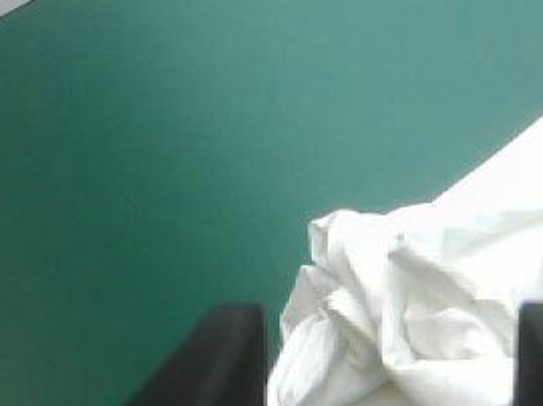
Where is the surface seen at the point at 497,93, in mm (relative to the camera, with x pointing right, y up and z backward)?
(128, 62, -552)

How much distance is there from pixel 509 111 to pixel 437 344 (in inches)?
7.27

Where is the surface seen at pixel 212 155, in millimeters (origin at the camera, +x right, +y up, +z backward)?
(-34, 28, -588)

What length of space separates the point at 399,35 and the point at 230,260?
0.555 feet

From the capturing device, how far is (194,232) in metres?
0.568

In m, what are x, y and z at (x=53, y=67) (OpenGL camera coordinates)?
(-0.139, 0.088, -0.656)

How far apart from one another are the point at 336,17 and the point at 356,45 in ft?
0.088

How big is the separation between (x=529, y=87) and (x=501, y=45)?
3.4 cm

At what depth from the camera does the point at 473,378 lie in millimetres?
399

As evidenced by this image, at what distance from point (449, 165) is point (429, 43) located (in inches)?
3.38

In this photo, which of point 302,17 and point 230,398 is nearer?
point 230,398

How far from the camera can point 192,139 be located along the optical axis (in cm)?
59.7

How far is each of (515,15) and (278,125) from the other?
15.6 cm

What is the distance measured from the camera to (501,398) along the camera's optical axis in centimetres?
39.7

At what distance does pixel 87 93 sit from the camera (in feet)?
2.089

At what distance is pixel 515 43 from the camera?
564 mm

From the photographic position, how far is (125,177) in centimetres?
59.8

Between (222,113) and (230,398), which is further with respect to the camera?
(222,113)

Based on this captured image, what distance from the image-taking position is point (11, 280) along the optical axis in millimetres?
587

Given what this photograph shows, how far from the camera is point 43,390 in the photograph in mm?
549
